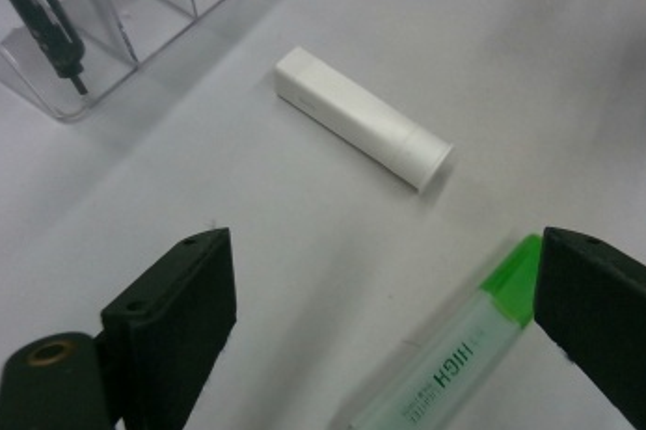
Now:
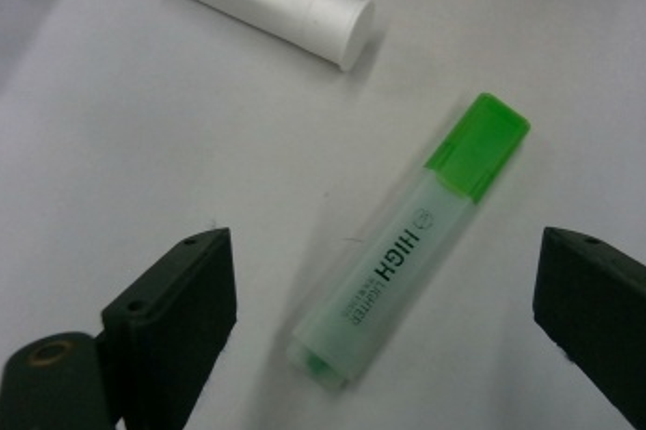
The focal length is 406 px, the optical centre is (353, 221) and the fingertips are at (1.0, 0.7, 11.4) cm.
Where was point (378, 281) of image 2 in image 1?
[434, 387]
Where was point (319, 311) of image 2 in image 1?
[379, 407]
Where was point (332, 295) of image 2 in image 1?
[392, 392]
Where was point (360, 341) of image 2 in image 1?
out of view
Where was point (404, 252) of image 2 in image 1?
[460, 363]
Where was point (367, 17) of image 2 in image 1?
[448, 157]
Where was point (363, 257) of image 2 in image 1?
[423, 363]
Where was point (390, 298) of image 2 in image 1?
[445, 404]
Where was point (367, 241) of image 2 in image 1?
[425, 347]
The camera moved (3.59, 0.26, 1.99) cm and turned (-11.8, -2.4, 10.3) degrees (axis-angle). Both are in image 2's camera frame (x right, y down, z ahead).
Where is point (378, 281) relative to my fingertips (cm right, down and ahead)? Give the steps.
In image 1: (434, 387)
Lens distortion: small
With the camera's turn undone = (434, 387) rotated by (11.8, 2.4, -10.3) degrees = (467, 280)
Disparity in x = 467 − 378 = 89 px
Pixels from centre = 467 − 353 = 114 px
Depth = (focal length × move right − pixels from centre × move ahead) / disparity = (406 × 3.59 − 114 × 1.99) / 89 = (1457.54 − 226.86) / 89 = 1230.68 / 89 = 13.8 cm
Right of the camera = (x − centre x) × depth / focal length = (378 − 353) × 13.8 / 406 = 0.8 cm
Down from the camera = (y − centre y) × depth / focal length = (281 − 221) × 13.8 / 406 = 2.0 cm
From the fingertips = (right, down, depth) − fingertips = (0.8, 2.0, 13.8) − (1.0, 0.7, 11.4) = (-0.2, 1.3, 2.4) cm
Between the fingers? no
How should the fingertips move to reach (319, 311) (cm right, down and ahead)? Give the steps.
In image 1: (379, 407)
Lens distortion: small
With the camera's turn undone = (379, 407) rotated by (11.8, 2.4, -10.3) degrees = (417, 306)
Disparity in x = 417 − 319 = 98 px
Pixels from centre = 417 − 353 = 64 px
Depth = (focal length × move right − pixels from centre × move ahead) / disparity = (406 × 3.59 − 64 × 1.99) / 98 = (1457.54 − 127.36) / 98 = 1330.18 / 98 = 13.6 cm
Right of the camera = (x − centre x) × depth / focal length = (319 − 353) × 13.6 / 406 = -1.1 cm
Down from the camera = (y − centre y) × depth / focal length = (311 − 221) × 13.6 / 406 = 3.0 cm
From the fingertips = (right, down, depth) − fingertips = (-1.1, 3.0, 13.6) − (1.0, 0.7, 11.4) = (-2.1, 2.3, 2.2) cm
Between the fingers? no
